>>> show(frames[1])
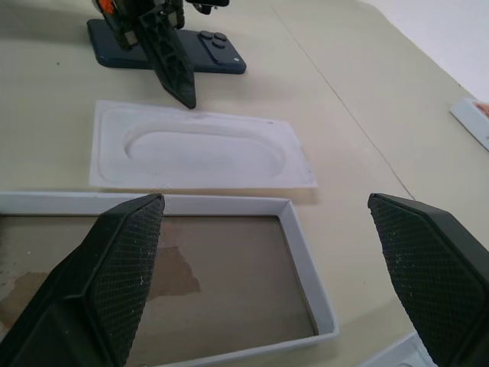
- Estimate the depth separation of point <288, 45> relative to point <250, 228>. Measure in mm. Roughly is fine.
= 224
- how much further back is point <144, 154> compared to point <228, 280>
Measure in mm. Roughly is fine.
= 40
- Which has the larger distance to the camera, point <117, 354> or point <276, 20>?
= point <276, 20>
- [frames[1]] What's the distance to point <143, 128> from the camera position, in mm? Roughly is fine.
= 244
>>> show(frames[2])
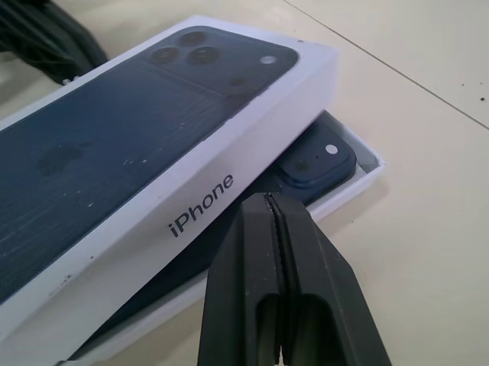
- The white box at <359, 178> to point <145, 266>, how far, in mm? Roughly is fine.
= 113
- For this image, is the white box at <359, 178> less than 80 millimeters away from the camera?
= No
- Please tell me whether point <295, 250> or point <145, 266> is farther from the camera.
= point <145, 266>
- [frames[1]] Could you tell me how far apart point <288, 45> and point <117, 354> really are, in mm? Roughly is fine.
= 462
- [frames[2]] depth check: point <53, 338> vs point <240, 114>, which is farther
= point <240, 114>
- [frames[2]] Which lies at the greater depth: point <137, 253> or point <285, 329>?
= point <137, 253>
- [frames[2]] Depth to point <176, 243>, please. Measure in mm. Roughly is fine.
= 101
